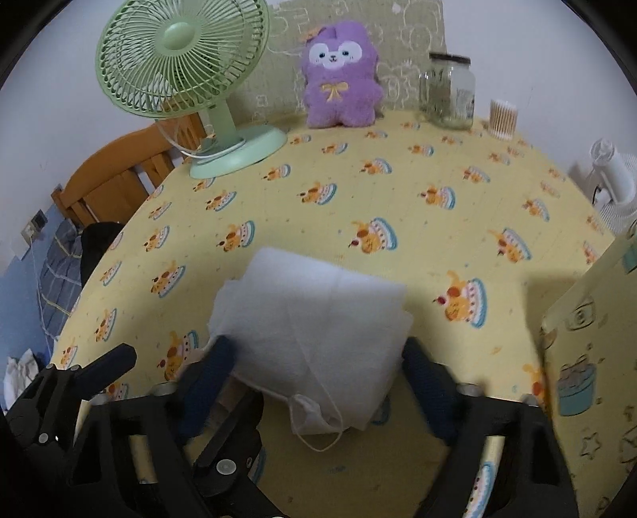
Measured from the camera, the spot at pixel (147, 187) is 604 millimetres away.
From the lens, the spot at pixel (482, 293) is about 133 millimetres away.
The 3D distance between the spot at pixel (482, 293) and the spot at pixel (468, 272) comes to 19 millimetres.
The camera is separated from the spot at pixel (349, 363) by 96 millimetres.
